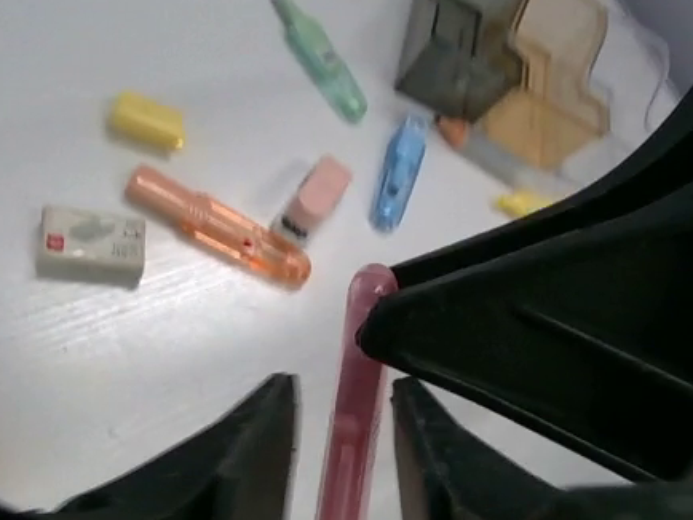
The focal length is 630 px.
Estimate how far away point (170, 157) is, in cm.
38.2
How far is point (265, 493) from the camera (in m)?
0.105
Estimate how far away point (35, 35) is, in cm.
36.6
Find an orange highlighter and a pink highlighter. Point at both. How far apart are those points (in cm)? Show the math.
Orange highlighter: at (209, 222), depth ≈ 36.8 cm
Pink highlighter: at (340, 516), depth ≈ 16.1 cm
Offset across the image ≈ 13.7 cm
Depth offset = 36.8 - 16.1 = 20.7 cm
Total distance = √(offset across the image² + depth offset²) = √(13.7² + 20.7²) = 24.8 cm
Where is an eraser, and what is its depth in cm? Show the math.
Location: (93, 246)
Edge pixels: (88, 279), (96, 213)
Apparent size = √((96 - 88)² + (279 - 213)²) = 66 px
Physical size ≈ 3.6 cm
Distance from the camera = focal length × physical size / apparent size = 630 × 3.6 / 66 = 34.4 cm
